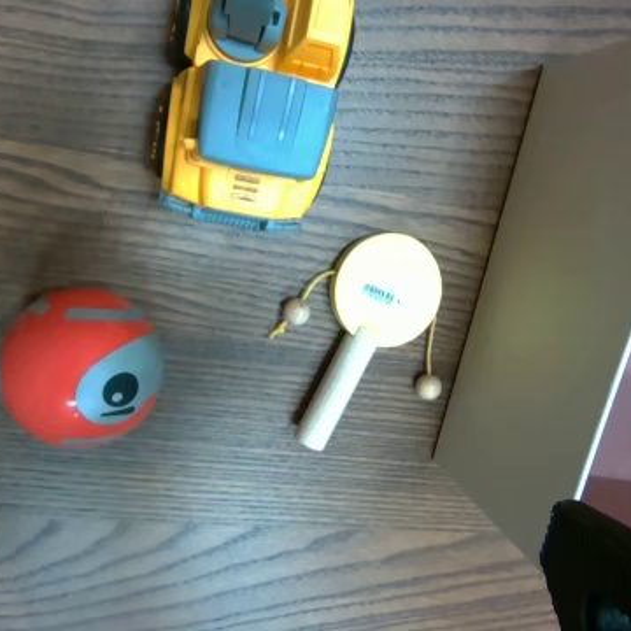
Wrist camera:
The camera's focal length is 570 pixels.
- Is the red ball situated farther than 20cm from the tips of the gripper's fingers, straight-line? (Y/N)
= N
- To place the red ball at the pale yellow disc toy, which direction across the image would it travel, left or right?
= right
